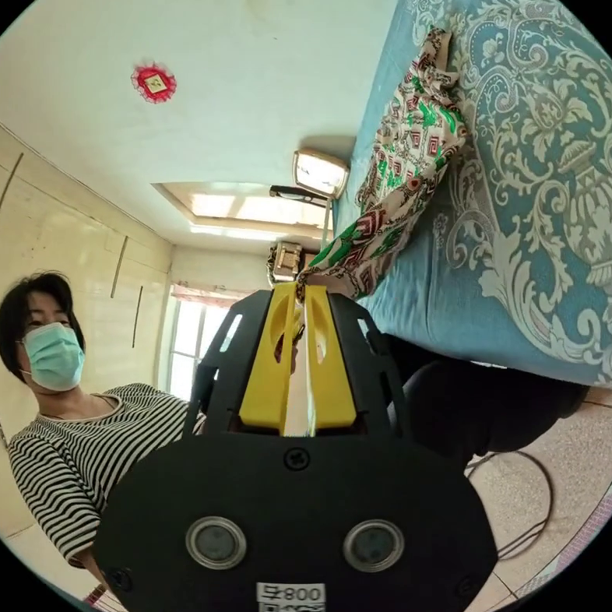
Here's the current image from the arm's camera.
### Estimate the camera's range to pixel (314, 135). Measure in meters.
1.10

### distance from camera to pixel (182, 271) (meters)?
3.96

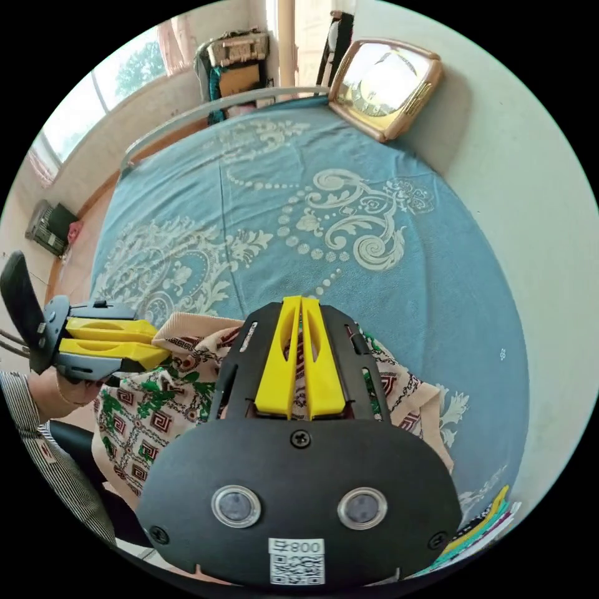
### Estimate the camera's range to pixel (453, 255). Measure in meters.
0.28

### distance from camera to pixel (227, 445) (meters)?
0.04

